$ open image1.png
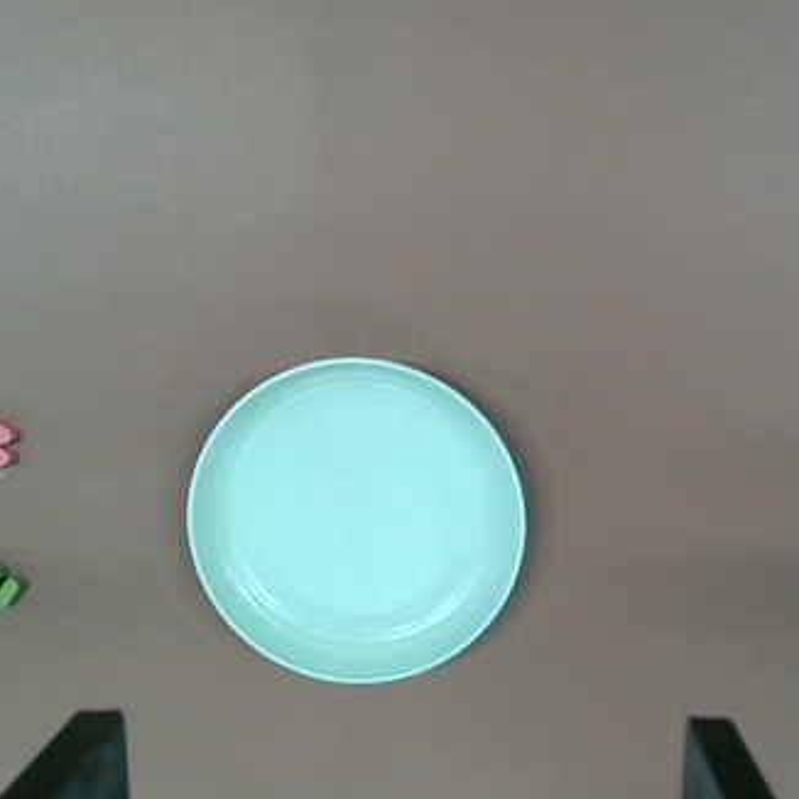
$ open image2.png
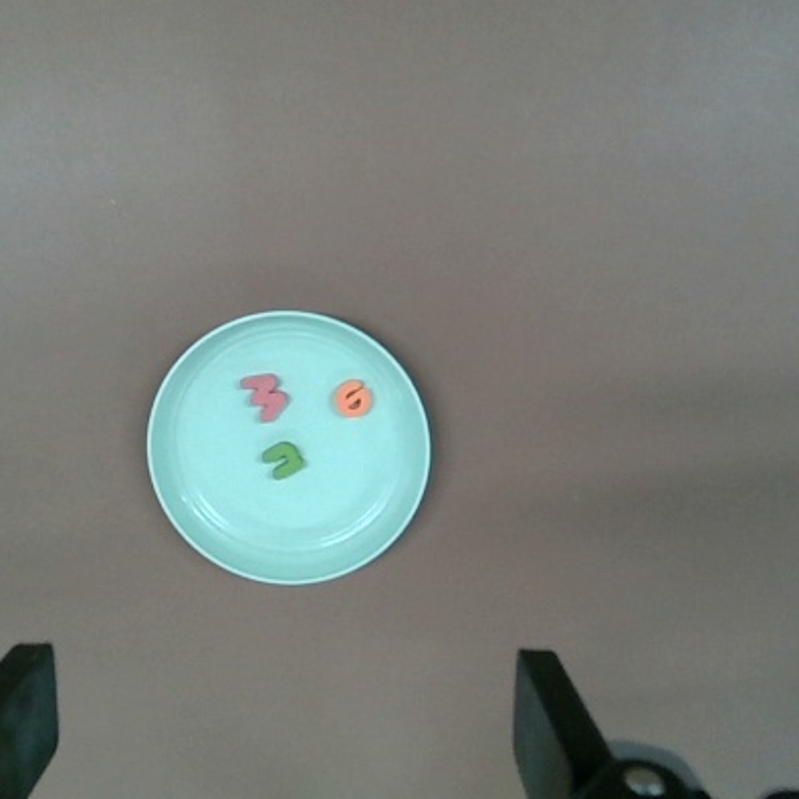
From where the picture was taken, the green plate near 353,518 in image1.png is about 57.6 centimeters away.
